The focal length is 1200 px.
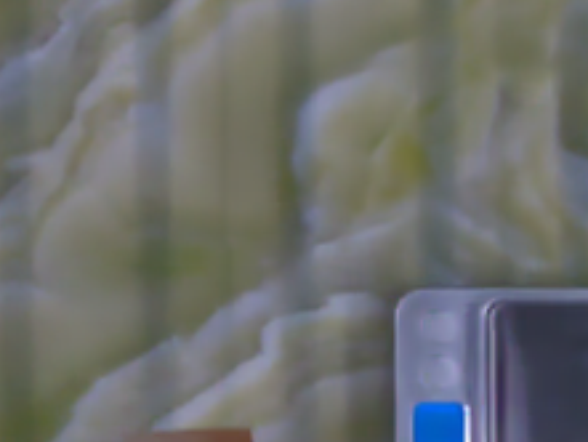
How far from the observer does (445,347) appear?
336mm

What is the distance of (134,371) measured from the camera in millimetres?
338

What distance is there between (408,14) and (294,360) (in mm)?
103

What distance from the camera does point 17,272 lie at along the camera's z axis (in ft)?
1.094

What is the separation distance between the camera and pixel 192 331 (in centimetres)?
34.0

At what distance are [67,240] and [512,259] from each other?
12.6cm

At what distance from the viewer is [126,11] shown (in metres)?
0.333

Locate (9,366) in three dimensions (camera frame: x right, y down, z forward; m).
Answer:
(-0.080, 0.041, 0.334)

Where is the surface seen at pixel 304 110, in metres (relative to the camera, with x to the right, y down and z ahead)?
(0.003, -0.031, 0.340)

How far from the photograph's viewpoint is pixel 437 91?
344mm

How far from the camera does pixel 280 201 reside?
341 mm

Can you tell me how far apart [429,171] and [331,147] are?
1.13 inches

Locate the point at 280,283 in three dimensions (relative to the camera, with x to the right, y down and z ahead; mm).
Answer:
(-4, 18, 342)

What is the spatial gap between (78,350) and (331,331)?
72 mm

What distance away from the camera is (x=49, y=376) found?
0.336m

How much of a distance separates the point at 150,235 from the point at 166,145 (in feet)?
0.085

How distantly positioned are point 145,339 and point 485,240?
0.101 meters

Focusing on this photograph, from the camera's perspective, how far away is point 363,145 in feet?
1.123
